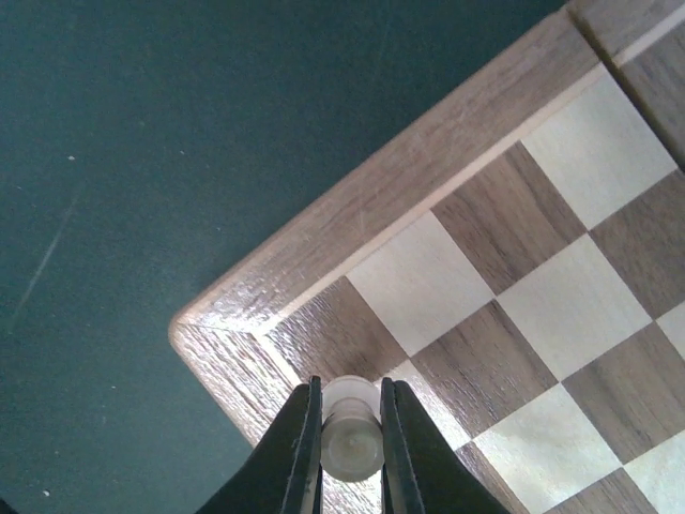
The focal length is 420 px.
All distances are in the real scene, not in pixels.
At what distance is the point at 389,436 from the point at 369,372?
5.0 centimetres

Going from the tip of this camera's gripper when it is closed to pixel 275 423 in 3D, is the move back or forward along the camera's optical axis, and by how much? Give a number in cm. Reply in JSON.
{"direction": "back", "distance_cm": 2.5}

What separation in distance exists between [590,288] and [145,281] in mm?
144

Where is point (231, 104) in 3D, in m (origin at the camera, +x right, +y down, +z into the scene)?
(-0.036, -0.052, 0.142)

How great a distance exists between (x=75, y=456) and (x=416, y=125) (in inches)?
6.89

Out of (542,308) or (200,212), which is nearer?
(542,308)

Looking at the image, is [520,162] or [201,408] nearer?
[520,162]

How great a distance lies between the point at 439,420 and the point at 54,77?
17.3cm

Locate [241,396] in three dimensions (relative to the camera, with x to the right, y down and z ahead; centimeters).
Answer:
(-3.0, 4.2, 12.8)

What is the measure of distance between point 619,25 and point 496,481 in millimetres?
128

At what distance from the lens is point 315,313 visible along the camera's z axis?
0.122 meters

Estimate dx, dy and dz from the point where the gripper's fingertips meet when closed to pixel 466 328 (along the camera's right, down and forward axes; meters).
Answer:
(0.033, -0.014, 0.022)

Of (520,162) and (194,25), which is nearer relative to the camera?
(520,162)

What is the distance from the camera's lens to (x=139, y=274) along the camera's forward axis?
15.2 centimetres

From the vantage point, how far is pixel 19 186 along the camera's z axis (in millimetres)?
153

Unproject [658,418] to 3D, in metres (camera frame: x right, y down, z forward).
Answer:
(0.089, 0.044, 0.115)

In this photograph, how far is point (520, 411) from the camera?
0.390 feet

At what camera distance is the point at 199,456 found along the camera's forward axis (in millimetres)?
157

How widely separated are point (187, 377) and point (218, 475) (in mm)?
40

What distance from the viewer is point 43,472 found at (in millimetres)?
164

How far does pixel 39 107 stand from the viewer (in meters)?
0.149

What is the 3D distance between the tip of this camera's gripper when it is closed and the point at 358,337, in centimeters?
2.8

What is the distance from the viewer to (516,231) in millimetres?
113

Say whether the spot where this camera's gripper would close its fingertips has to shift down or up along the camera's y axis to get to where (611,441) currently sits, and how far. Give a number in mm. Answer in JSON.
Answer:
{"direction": "down", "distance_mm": 19}

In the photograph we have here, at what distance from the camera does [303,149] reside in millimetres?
141
